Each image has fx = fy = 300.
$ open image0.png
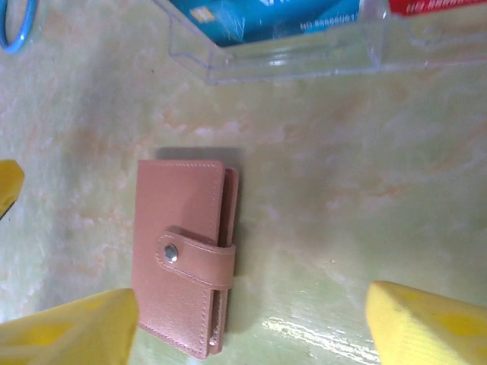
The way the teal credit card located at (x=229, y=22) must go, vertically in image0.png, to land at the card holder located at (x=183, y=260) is down.
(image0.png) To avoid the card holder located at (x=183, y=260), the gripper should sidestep right.
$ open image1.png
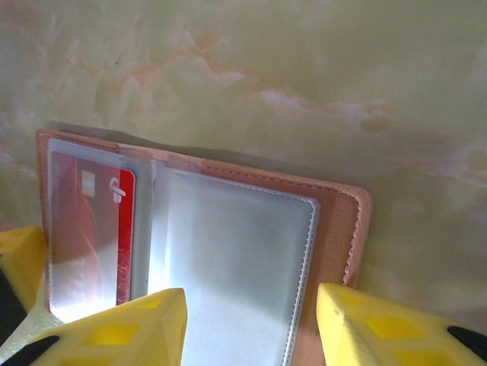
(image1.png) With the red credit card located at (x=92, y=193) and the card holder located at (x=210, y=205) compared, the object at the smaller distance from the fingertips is the card holder.
